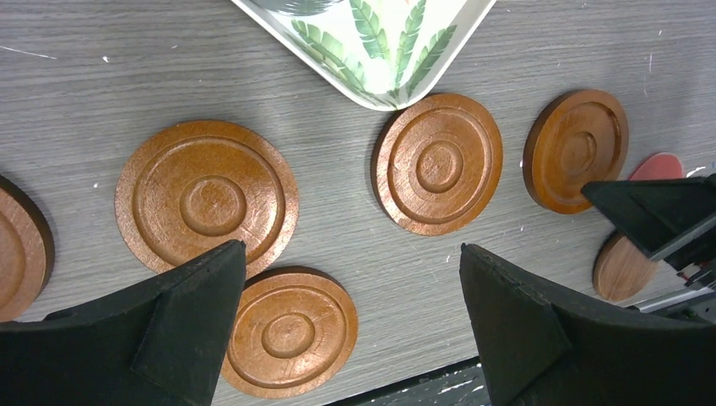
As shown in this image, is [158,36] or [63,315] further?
[158,36]

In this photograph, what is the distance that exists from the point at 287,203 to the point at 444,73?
0.148 meters

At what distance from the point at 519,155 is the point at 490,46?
0.304ft

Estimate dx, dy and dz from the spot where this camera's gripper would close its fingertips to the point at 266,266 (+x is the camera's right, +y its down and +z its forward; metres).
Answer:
(-0.061, 0.025, 0.105)

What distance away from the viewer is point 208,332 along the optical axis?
0.370 feet

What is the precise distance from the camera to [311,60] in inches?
8.61

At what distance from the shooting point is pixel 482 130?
28.1 cm

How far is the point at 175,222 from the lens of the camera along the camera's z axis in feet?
0.746

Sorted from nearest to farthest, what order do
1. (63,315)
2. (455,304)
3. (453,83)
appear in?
(63,315) → (453,83) → (455,304)

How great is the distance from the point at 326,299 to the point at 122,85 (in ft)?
0.630

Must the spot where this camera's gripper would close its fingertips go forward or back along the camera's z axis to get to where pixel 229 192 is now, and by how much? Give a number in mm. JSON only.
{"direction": "forward", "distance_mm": 86}

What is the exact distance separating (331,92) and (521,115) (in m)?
0.162

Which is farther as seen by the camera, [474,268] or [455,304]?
[455,304]

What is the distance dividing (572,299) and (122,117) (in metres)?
0.238

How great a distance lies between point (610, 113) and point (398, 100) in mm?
207

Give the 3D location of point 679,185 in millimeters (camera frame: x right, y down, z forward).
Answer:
(226, -14, 254)

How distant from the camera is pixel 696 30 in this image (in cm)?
33.3

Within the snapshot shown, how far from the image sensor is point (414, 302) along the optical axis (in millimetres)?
317

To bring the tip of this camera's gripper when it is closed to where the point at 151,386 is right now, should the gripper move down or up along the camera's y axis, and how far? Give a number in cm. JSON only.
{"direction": "down", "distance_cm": 2.3}

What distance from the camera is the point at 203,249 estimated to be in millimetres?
237

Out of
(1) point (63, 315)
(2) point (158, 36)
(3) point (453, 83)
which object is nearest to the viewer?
(1) point (63, 315)

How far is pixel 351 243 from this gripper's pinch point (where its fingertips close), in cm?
13.3

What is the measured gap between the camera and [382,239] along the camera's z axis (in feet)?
0.952

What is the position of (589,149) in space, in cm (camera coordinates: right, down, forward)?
(20.8, -5.0, 32.4)

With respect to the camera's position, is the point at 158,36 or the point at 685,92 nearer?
the point at 158,36

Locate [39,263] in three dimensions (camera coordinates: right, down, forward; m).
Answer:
(-0.185, 0.034, 0.209)

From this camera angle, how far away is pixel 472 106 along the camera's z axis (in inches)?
10.66
